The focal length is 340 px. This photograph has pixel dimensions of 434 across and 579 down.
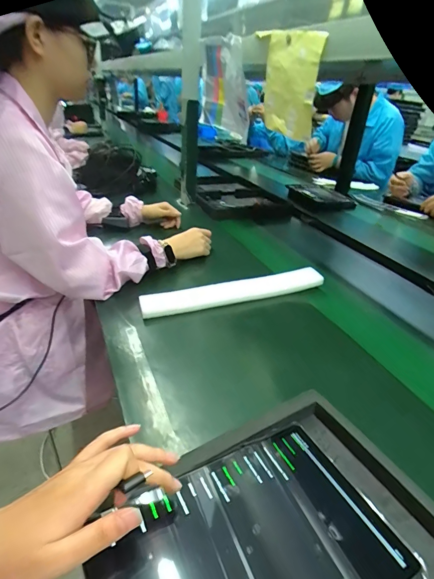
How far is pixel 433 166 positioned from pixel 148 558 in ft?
5.608

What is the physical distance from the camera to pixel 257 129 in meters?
2.327

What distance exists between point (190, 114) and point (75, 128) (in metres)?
1.601

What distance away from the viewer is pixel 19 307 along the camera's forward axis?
0.751 metres

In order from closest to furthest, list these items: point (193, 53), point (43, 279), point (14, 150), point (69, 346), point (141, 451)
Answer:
point (141, 451) < point (14, 150) < point (43, 279) < point (69, 346) < point (193, 53)

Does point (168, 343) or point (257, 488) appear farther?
point (168, 343)

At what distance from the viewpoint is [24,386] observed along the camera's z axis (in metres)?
0.760

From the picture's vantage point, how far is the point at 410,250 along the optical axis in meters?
1.497

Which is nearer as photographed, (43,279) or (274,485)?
(274,485)

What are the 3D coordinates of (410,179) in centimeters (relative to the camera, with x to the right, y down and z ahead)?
(71.1, -40.4, 125.9)

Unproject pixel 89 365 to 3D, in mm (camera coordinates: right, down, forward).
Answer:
(-319, 190, 856)

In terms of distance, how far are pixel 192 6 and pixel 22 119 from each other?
1.943 ft

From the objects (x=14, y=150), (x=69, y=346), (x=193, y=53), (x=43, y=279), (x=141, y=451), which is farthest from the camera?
(x=193, y=53)

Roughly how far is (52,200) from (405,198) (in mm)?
1239

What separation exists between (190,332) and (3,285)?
1.308 feet

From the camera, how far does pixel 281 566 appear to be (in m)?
0.287

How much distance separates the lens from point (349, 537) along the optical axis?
1.026ft

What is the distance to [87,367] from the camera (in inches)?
33.60

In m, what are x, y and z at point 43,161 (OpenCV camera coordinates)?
(-0.285, -0.211, 0.563)

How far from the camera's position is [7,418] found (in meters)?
0.762

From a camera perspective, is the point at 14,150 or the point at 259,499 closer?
the point at 259,499

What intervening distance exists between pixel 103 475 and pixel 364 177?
179.6cm

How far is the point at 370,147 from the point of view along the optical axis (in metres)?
1.648
